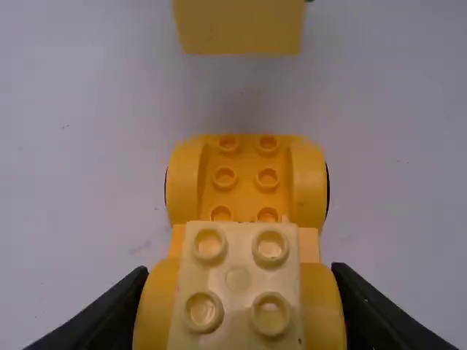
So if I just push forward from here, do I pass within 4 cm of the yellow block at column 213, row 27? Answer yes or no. No.
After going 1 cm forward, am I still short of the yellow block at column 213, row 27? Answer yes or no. Yes.
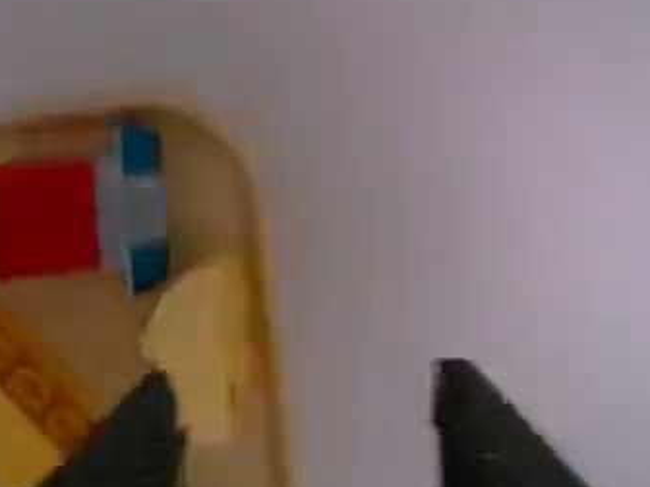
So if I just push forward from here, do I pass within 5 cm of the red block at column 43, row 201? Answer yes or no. No.
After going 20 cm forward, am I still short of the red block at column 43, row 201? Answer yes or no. No.
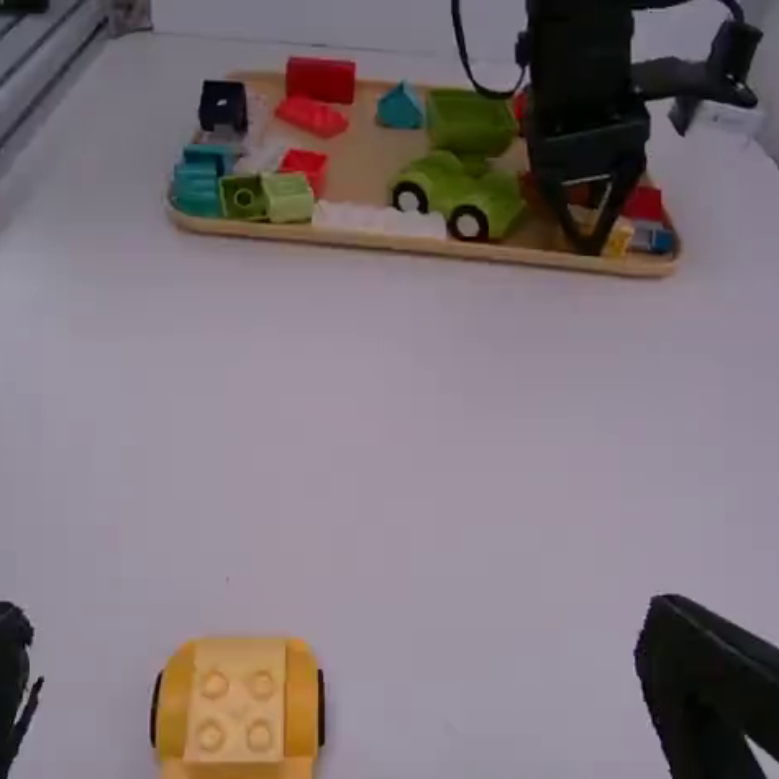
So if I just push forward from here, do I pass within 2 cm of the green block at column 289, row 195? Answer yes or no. No.
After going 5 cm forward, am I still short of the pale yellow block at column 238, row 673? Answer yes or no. Yes.
